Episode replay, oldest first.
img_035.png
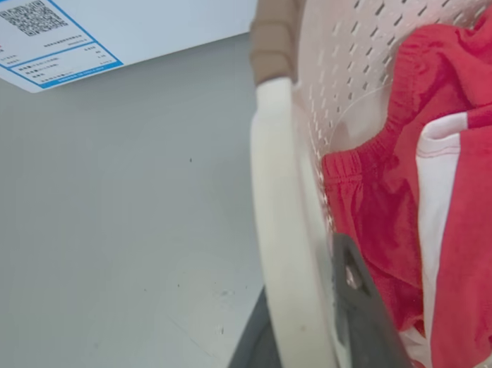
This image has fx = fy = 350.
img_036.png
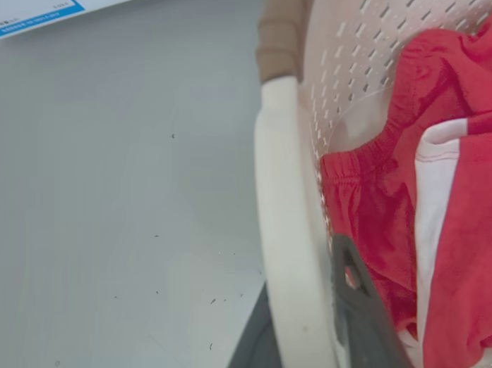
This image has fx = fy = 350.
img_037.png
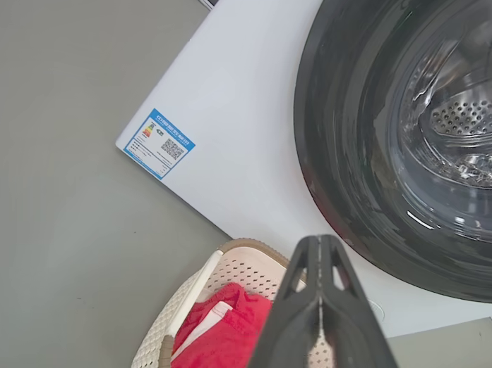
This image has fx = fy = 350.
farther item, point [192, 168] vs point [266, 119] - point [192, 168]
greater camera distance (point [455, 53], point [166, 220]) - point [166, 220]
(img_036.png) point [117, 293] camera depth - 24.5 cm
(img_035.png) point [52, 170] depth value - 30.7 cm
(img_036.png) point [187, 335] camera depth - 23.6 cm
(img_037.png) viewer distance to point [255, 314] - 49.0 cm
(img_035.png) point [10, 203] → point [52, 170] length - 4.4 cm
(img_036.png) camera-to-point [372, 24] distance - 15.2 cm
